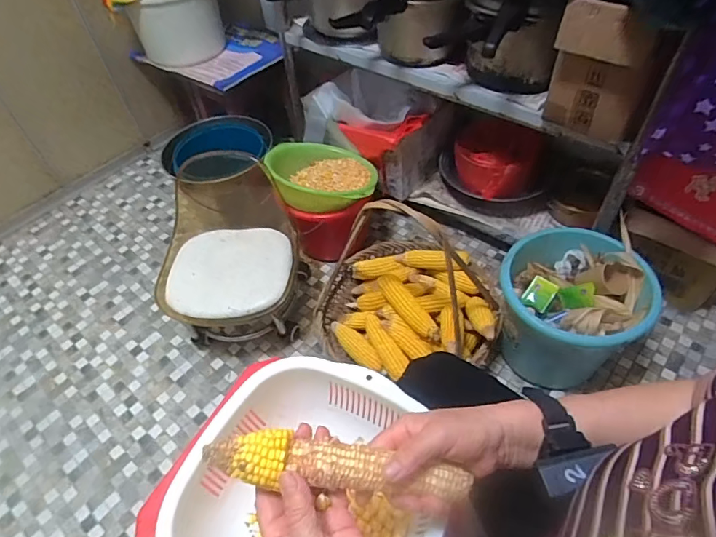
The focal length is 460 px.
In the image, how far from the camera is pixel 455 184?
1.22 metres

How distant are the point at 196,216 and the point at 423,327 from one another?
2.865ft

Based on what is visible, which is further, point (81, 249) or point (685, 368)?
point (81, 249)

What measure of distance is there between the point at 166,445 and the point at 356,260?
626mm

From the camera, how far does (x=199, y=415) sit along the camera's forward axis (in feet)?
3.59

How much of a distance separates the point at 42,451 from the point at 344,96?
1.16 m

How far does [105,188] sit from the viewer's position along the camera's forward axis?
1.60 metres

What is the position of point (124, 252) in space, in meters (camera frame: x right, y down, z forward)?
(-0.733, -0.051, 1.436)

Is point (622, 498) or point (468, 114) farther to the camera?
point (468, 114)

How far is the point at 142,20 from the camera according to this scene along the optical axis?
1.36m

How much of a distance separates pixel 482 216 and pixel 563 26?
569 millimetres

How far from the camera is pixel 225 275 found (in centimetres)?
109.5

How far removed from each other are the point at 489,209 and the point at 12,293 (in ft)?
4.64

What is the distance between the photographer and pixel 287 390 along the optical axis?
0.56 m

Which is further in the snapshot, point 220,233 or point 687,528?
point 220,233

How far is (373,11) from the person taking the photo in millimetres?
1014

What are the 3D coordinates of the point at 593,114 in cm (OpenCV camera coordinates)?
(44.8, -29.3, 86.9)

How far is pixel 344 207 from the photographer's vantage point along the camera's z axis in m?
1.15

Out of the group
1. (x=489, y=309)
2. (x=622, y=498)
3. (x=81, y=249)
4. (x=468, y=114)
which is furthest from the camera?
(x=81, y=249)

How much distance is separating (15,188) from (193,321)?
99.3 centimetres

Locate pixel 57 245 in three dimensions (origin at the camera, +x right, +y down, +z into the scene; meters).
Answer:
(-0.966, -0.074, 1.468)

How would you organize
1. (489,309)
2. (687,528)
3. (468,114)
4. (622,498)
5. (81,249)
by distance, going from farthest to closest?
(81,249) > (468,114) > (489,309) > (622,498) > (687,528)

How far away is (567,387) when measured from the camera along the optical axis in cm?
103.3
